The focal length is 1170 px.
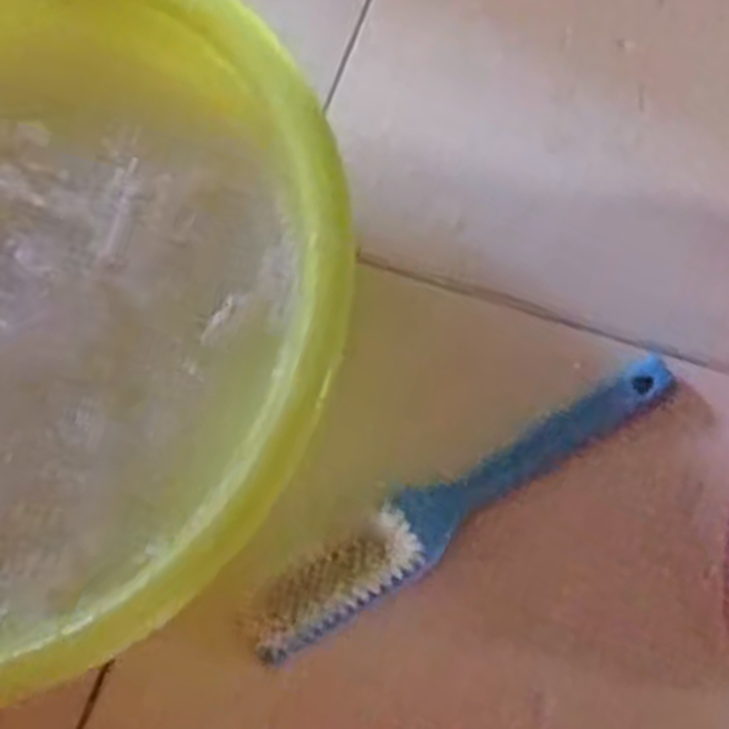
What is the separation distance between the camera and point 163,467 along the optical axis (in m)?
0.527

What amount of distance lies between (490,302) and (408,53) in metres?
0.148

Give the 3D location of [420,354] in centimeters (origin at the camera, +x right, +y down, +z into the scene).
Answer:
(2.7, -0.5, 57.1)

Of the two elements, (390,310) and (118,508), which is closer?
(118,508)

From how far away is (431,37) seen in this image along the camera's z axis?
62.2 cm

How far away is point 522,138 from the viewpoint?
602 mm

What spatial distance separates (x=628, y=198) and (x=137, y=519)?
11.08 inches

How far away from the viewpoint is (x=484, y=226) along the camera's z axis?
0.592 metres

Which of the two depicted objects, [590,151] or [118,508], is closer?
[118,508]

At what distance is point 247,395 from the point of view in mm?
530

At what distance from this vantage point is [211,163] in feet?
1.801

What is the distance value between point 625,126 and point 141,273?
25.5 cm

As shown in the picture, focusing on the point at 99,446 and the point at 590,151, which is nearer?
the point at 99,446

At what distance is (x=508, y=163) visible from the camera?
23.59 inches

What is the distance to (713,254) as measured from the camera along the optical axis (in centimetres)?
55.5

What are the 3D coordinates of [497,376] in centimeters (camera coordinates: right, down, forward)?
(6.4, 0.6, 56.3)

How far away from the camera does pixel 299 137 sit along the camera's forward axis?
508mm

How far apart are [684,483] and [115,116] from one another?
31.6 centimetres

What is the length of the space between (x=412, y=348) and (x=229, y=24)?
176 millimetres

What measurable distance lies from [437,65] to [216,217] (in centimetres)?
15.8

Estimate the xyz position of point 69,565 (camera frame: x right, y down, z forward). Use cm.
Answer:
(-12.5, 8.5, 51.8)
